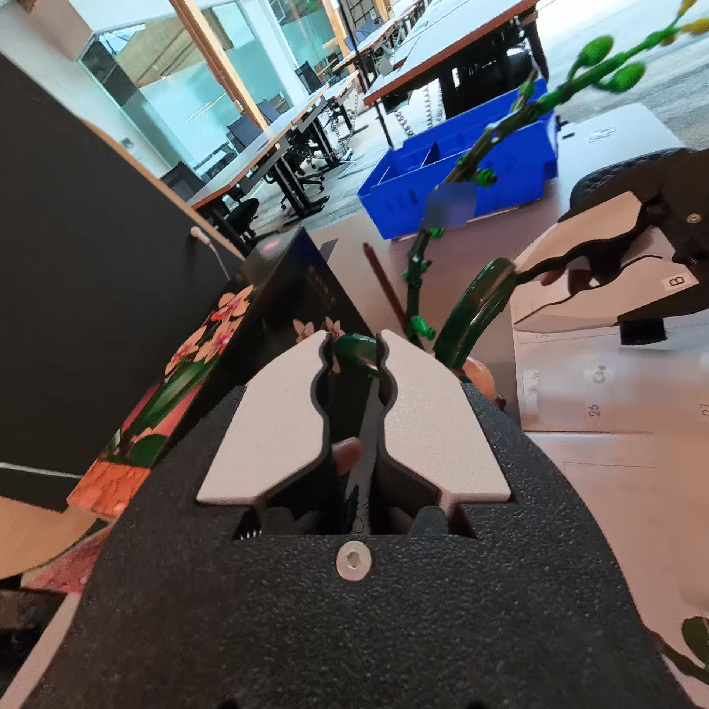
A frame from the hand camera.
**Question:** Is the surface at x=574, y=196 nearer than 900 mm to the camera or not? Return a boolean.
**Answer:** true

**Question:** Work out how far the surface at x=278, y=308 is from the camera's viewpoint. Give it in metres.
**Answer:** approx. 0.246 m

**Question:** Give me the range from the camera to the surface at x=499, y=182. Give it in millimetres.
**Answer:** approx. 434 mm

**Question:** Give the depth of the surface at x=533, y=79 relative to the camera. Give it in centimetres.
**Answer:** approx. 13.9 cm

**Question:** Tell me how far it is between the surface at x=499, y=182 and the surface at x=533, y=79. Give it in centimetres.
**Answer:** approx. 34.4 cm

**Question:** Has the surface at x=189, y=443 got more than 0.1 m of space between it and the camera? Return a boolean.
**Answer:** false

